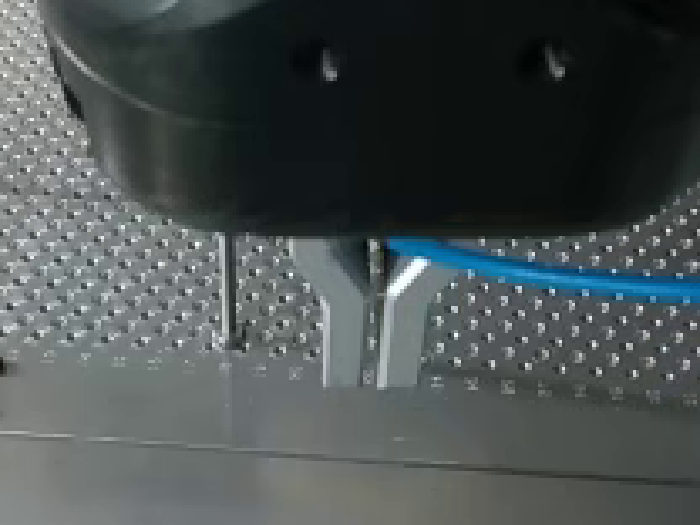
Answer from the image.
Q: How far apart are pixel (x=38, y=126) and pixel (x=338, y=449) in real space, point to point?
1) 54.8 cm 2) 33.1 cm
A: 2
Q: How far into the scene is pixel (x=610, y=371), counting from the camera?
1) 28.8 cm 2) 59.2 cm
A: 2
Q: Checking: how far is pixel (x=267, y=378) from my camera right now?
1) 166.4 cm 2) 33.4 cm 3) 97.4 cm 4) 57.0 cm
A: 4
Q: Depth check: which is nearer the camera, pixel (x=654, y=260) or pixel (x=597, y=432)?
1) pixel (x=654, y=260) 2) pixel (x=597, y=432)
A: 2
